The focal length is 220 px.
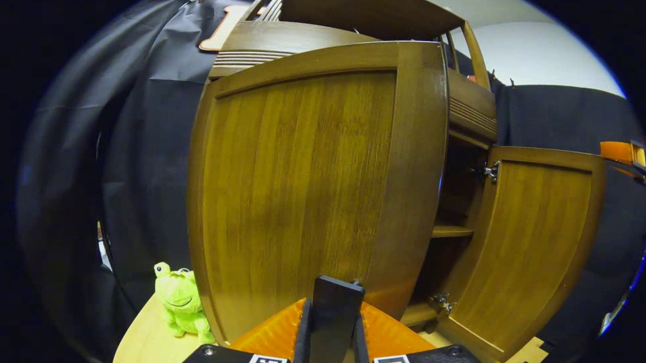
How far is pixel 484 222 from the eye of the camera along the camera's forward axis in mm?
364

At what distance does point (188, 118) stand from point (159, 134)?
0.359 ft

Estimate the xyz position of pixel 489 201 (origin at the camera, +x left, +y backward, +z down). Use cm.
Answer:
(-35.3, -35.7, 3.7)

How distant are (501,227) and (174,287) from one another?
0.698 metres

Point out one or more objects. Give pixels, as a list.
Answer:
- shoe cabinet (338,13)

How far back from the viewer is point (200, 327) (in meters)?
0.314

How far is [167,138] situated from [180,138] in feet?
0.141

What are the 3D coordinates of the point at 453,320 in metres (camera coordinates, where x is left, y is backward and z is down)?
(-0.331, -0.357, 0.386)

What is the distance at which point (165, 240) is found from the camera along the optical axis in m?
0.559

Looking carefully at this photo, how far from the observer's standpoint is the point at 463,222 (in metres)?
0.428

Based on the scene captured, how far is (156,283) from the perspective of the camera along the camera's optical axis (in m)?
0.324

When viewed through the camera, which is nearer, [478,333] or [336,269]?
[336,269]

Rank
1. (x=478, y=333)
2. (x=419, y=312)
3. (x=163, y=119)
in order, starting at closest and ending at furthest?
(x=478, y=333) < (x=419, y=312) < (x=163, y=119)

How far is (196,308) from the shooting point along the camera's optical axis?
1.084 ft

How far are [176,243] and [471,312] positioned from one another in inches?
35.12

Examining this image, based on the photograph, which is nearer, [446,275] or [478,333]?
[478,333]

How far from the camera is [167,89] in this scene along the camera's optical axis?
50.1 centimetres

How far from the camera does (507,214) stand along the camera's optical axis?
1.004 ft
